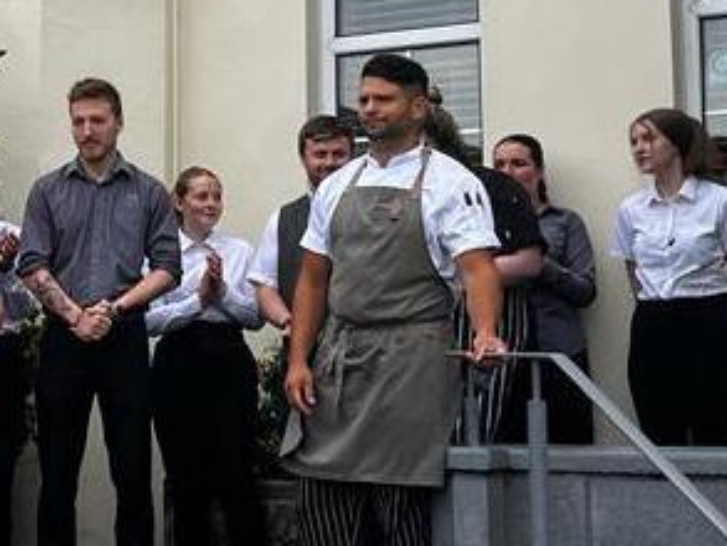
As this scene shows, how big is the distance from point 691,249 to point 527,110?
1.30 m

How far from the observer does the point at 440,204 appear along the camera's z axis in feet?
16.4

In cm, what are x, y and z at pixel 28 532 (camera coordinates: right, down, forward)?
(-146, 114, 696)

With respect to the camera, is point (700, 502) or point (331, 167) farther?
point (331, 167)

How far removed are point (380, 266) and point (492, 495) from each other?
766 mm

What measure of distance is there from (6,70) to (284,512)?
8.31ft

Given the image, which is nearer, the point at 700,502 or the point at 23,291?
the point at 700,502

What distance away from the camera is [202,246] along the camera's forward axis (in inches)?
259

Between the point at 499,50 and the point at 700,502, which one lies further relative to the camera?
the point at 499,50

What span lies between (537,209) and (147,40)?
2.11 meters

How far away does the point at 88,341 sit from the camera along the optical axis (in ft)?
18.3

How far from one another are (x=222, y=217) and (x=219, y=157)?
0.32 meters

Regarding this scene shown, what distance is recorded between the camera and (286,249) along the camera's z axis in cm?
642

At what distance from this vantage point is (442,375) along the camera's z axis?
16.4ft

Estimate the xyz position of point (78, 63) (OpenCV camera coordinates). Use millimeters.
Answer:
(-1329, -986, 7548)

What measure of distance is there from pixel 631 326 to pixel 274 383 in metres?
1.45

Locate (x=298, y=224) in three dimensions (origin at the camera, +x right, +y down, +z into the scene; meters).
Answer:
(-0.26, -0.19, 6.39)

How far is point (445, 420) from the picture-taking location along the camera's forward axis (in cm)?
500

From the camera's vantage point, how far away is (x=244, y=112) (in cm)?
772

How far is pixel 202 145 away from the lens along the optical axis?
7768 mm

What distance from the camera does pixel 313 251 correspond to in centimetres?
528
